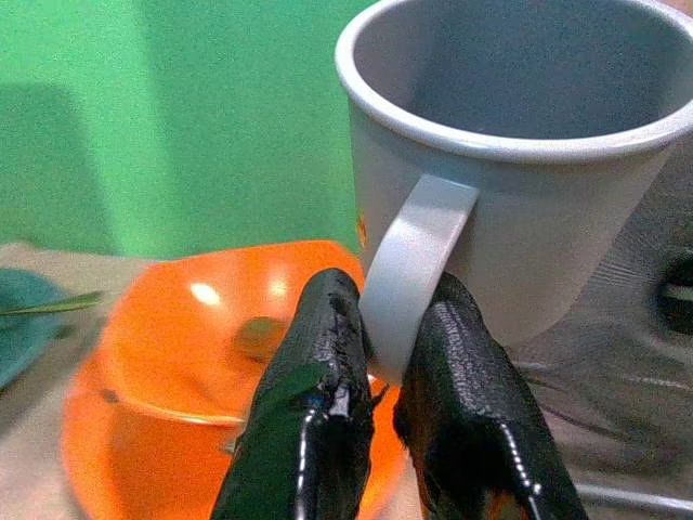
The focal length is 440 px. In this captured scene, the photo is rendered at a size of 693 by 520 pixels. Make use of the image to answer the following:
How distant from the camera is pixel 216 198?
42.0 cm

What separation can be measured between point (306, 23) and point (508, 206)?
311 millimetres

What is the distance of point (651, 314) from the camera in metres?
0.429

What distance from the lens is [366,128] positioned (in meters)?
0.096

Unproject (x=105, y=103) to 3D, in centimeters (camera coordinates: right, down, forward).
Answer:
(-22.3, -14.0, 40.4)

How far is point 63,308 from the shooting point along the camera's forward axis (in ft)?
1.091

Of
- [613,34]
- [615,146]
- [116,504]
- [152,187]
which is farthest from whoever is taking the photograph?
[152,187]

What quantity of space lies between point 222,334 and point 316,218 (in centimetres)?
13.9

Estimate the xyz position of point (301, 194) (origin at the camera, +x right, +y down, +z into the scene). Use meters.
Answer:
(-0.041, -0.054, 0.398)

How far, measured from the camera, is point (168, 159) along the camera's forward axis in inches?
16.30

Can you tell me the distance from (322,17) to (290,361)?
33.2 centimetres

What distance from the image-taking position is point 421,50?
0.441ft

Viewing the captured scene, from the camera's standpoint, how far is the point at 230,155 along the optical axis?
0.399 metres

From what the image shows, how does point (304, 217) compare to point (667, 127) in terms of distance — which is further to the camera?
point (304, 217)

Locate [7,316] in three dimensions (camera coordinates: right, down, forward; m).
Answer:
(-0.265, 0.049, 0.341)

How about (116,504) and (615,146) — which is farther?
(116,504)

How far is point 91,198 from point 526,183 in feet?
1.561

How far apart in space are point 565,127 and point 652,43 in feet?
0.102

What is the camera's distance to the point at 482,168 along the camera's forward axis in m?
0.079

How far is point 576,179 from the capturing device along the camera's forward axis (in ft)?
0.262

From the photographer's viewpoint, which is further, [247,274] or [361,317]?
[247,274]

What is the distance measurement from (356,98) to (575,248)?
5.9 cm

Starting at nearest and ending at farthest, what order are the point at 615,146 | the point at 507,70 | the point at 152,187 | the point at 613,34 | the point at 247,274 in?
the point at 615,146 → the point at 613,34 → the point at 507,70 → the point at 247,274 → the point at 152,187
